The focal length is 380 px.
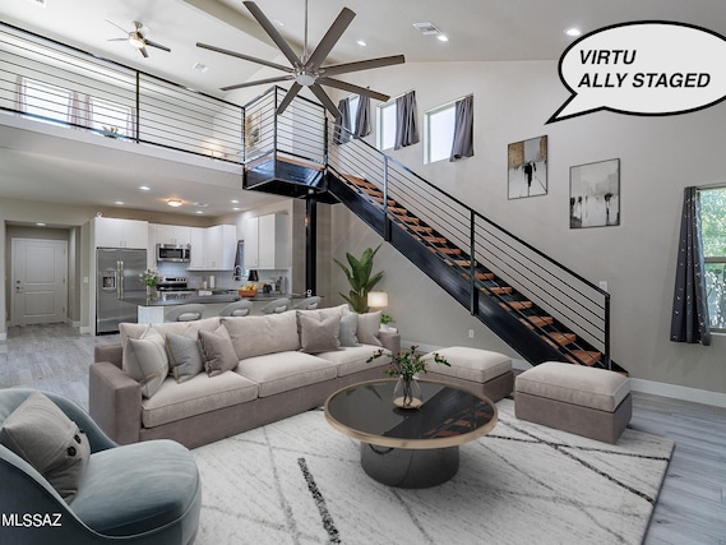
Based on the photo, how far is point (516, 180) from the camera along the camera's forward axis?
5.38m

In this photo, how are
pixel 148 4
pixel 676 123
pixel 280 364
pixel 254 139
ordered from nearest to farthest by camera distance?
pixel 280 364, pixel 676 123, pixel 148 4, pixel 254 139

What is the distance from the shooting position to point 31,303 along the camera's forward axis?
893 cm

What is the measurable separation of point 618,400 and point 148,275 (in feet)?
20.8

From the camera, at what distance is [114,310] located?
309 inches

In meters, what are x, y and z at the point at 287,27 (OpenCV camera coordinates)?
(-1.23, -3.99, 6.13)

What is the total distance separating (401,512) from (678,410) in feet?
10.9

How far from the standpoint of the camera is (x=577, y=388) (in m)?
3.06

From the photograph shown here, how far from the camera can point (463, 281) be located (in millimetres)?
4558

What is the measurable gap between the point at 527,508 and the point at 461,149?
16.3 ft

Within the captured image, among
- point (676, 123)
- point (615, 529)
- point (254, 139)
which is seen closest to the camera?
point (615, 529)

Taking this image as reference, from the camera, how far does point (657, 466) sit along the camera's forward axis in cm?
259

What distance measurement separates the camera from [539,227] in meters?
5.18

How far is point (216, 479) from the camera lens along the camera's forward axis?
2.38 metres

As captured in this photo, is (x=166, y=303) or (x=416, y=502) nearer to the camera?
(x=416, y=502)

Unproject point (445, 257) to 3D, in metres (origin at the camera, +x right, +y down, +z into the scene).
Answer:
(1.08, -0.20, 4.91)

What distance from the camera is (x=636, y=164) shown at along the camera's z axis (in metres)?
4.38

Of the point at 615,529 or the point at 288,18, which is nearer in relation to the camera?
the point at 615,529

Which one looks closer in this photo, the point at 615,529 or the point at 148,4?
the point at 615,529

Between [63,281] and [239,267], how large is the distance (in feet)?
15.8

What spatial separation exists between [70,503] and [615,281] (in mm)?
5227

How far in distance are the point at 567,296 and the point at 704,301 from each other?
1.31 metres

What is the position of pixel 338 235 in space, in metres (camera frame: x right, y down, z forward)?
(-0.51, -0.77, 7.90)
